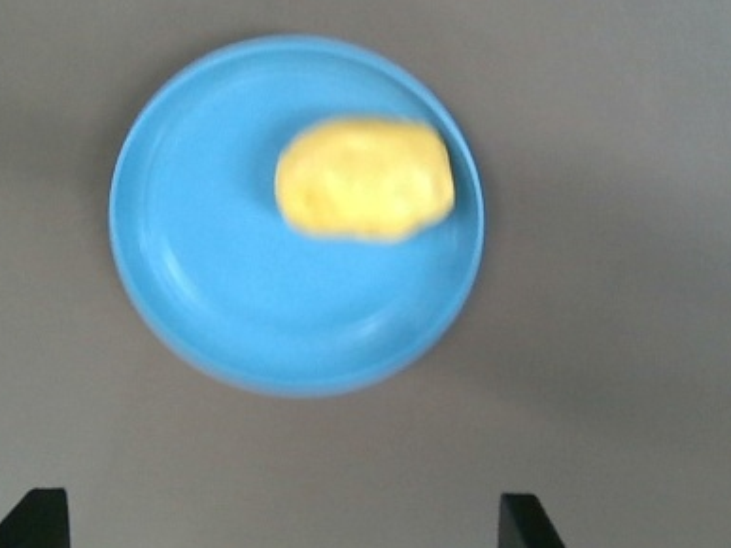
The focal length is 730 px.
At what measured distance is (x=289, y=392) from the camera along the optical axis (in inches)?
17.52

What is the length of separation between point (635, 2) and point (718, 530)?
343 millimetres

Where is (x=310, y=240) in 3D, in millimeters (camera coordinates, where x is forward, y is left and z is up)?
(405, 31, 19)

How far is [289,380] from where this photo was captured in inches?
16.73

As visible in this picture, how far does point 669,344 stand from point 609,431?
2.62 inches

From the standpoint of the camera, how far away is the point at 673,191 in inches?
15.88

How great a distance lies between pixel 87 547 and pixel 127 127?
287 millimetres

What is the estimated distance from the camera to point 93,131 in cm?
38.2

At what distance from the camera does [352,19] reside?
36.4cm

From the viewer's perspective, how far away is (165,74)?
37.2 cm

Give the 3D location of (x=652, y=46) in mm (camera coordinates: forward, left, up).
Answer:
(373, -147, 117)

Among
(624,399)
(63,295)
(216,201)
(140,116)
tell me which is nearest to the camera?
(140,116)

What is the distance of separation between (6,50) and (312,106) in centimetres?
16.1

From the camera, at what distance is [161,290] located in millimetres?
407

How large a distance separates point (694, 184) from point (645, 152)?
34 mm

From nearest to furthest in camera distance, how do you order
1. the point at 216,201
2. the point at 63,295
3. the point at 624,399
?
the point at 216,201, the point at 63,295, the point at 624,399

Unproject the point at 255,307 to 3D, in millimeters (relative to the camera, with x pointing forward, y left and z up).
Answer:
(418, 63, -19)

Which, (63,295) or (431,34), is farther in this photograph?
(63,295)

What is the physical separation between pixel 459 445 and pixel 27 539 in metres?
0.359

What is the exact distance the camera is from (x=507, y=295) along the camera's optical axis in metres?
0.425

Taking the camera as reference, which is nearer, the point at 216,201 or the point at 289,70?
the point at 289,70

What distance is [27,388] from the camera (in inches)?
17.35

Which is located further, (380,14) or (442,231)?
(442,231)
